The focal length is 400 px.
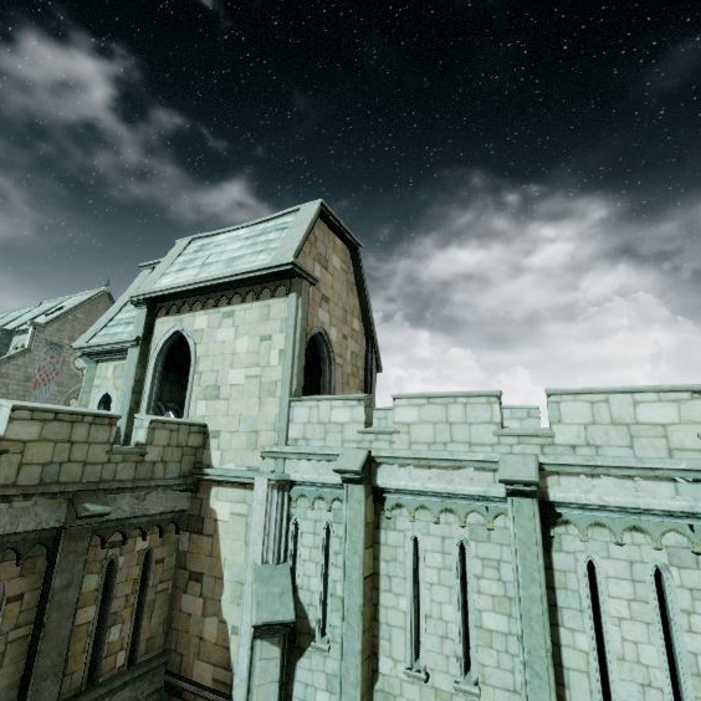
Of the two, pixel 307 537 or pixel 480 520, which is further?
pixel 307 537

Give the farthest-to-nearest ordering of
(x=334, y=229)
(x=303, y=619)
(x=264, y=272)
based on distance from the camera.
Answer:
(x=334, y=229) > (x=264, y=272) > (x=303, y=619)

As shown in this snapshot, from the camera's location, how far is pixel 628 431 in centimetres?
730

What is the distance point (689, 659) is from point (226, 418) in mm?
10513

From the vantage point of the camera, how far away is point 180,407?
1826 cm

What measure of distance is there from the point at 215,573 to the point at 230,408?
4.21 meters

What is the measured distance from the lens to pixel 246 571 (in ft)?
31.6

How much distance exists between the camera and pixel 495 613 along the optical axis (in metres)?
7.75

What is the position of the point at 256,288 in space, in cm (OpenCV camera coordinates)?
(-289, -191, 1204)

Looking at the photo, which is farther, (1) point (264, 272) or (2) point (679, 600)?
(1) point (264, 272)

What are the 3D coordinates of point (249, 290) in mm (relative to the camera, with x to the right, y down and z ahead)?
(-3148, -1892, 12153)

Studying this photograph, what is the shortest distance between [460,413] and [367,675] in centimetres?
558

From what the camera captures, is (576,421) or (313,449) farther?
(313,449)

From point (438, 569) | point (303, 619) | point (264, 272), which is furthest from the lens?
point (264, 272)

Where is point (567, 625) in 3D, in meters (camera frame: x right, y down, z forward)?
(3.78, 4.80, 7.24)

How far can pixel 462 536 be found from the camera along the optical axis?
827 cm

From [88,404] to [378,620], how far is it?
1225 centimetres

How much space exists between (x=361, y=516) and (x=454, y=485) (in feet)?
6.86

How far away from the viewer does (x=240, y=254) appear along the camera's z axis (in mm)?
12611

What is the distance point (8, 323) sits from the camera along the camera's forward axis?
44.8 metres

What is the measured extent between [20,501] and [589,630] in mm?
10415

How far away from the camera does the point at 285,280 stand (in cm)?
1161

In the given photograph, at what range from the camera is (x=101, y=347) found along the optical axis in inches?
555
